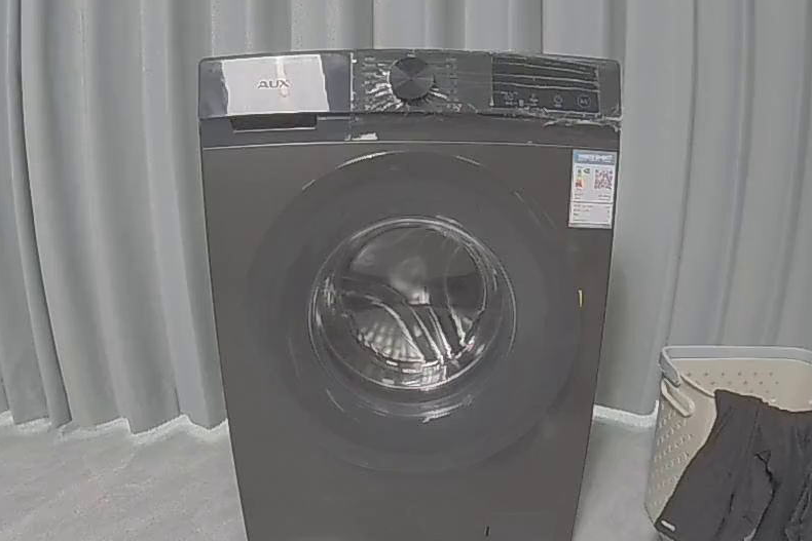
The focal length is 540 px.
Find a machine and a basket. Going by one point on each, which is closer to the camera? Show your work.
Machine: pixel (405, 209), depth: about 72.5 cm
Basket: pixel (789, 379), depth: about 100.1 cm
Compare the depths: 72.5 < 100.1
Closer to the camera: machine
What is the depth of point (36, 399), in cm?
135.2
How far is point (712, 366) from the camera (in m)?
1.011
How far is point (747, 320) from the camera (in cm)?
140.3
